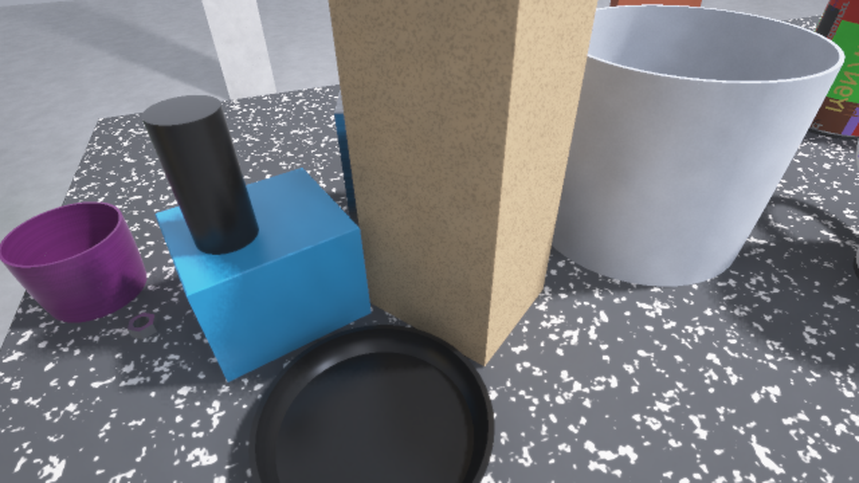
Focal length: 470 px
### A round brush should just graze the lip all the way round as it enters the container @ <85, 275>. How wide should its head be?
1.7 inches

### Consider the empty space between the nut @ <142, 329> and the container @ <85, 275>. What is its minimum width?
0.6 inches

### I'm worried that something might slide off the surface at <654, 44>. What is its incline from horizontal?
90 deg

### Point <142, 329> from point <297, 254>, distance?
3.2 inches

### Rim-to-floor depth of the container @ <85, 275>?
1.2 inches

